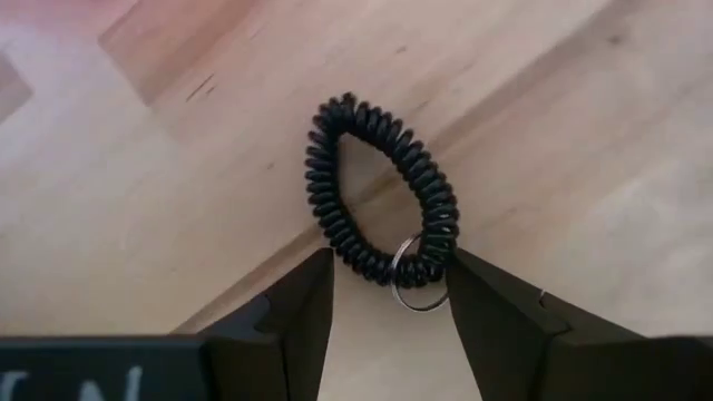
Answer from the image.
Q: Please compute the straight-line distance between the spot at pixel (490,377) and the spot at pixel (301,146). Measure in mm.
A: 85 mm
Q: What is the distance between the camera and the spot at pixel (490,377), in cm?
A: 8 cm
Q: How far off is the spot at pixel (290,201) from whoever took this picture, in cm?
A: 12 cm
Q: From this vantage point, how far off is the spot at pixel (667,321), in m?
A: 0.12 m
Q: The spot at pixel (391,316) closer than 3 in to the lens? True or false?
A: false
